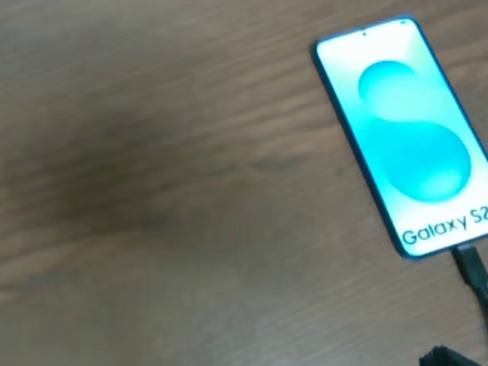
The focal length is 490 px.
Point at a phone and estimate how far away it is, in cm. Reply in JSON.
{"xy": [445, 206], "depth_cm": 29.3}
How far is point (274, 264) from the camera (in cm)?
29.3
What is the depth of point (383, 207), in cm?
29.6
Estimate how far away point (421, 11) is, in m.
0.343
